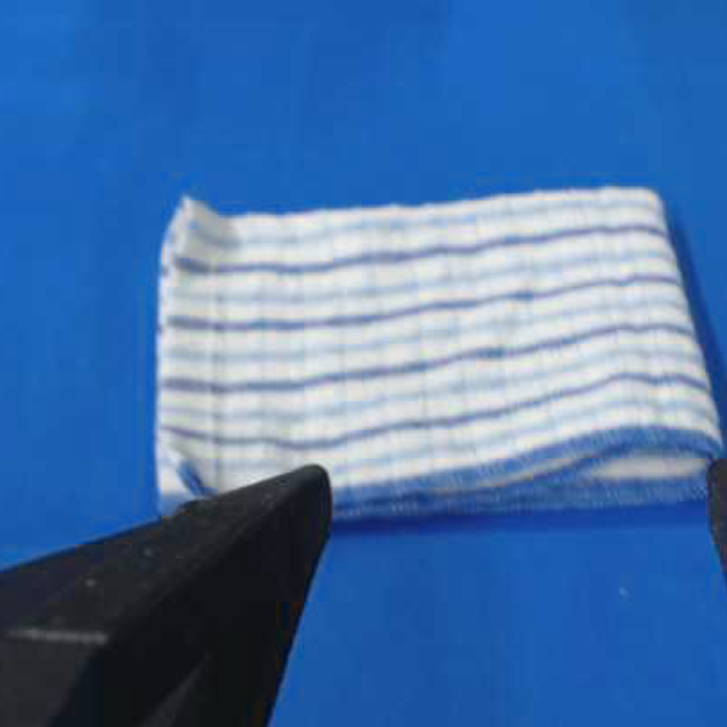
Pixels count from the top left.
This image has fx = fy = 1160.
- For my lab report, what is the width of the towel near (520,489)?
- 17.7 centimetres
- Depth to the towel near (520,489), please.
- 34.8 centimetres
